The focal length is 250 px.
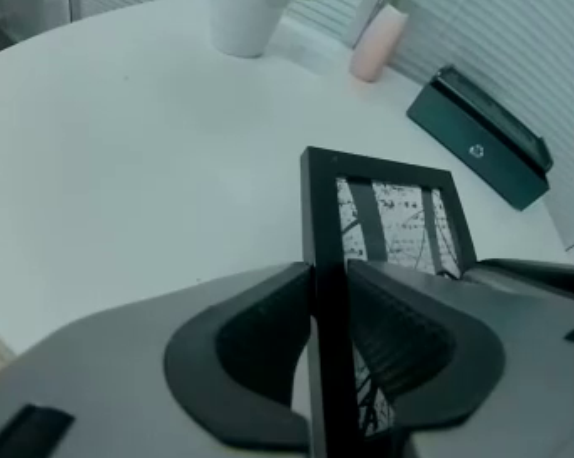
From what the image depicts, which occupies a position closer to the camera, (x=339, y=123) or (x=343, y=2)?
(x=339, y=123)

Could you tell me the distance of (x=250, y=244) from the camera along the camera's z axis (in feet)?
0.551

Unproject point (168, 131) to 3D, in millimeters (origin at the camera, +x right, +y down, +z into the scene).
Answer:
(-97, -72, 187)

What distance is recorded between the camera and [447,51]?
360mm

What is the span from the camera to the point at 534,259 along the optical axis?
0.248m

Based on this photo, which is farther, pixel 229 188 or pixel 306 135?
pixel 306 135

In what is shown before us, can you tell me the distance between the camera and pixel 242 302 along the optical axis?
0.086 m

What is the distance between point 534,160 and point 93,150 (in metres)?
0.512

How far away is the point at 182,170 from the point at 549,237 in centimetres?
50.1

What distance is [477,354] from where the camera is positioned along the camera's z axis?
5.0cm

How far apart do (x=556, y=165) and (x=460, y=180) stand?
1.715ft

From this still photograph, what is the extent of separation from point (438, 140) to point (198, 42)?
0.365 m

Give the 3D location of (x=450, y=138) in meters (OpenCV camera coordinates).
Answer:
(0.233, -0.118, 0.296)

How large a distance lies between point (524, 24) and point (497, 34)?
64 mm

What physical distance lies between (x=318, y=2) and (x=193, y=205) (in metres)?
0.494

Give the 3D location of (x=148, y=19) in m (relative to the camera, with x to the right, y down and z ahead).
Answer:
(-0.207, -0.267, 0.254)

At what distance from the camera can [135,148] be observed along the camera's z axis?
6.73 inches

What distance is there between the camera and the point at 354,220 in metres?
0.136

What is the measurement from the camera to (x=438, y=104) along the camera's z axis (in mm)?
280

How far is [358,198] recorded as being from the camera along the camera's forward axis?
13.7cm

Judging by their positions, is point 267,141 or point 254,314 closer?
point 254,314

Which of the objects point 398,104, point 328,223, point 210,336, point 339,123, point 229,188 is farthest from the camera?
point 398,104

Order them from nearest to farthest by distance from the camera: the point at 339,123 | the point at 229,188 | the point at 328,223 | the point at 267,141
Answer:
the point at 328,223
the point at 229,188
the point at 267,141
the point at 339,123
